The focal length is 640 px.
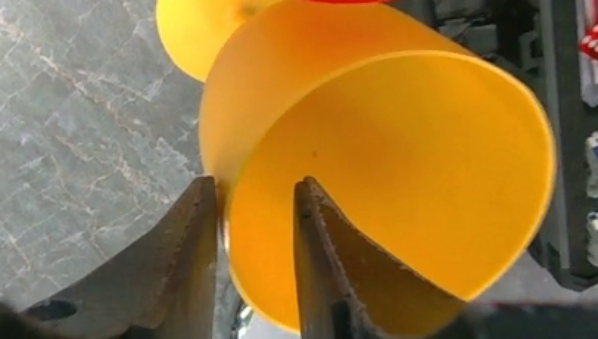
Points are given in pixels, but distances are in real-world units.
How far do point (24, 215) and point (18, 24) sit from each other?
0.319ft

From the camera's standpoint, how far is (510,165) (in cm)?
17.0

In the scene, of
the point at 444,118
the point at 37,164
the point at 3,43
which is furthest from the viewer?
the point at 37,164

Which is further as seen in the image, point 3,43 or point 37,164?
point 37,164

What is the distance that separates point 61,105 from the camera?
0.929ft

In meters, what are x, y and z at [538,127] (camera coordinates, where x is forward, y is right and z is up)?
(0.155, 0.057, 0.010)

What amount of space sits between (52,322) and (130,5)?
22.4 cm

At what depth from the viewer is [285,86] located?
0.459 feet

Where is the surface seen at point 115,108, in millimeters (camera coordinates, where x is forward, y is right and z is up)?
(292, -86, 29)

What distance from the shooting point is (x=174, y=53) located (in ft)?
0.935

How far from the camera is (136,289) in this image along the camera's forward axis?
0.270 ft

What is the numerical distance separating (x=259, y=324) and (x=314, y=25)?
25.1 centimetres

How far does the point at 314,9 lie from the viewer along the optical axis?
0.526 ft

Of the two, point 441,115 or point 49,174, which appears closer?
point 441,115

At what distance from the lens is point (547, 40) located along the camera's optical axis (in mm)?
283

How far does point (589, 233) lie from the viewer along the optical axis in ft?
1.159

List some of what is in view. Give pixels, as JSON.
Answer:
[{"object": "yellow glass", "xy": [377, 171]}]

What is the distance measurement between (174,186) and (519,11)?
18.5 centimetres
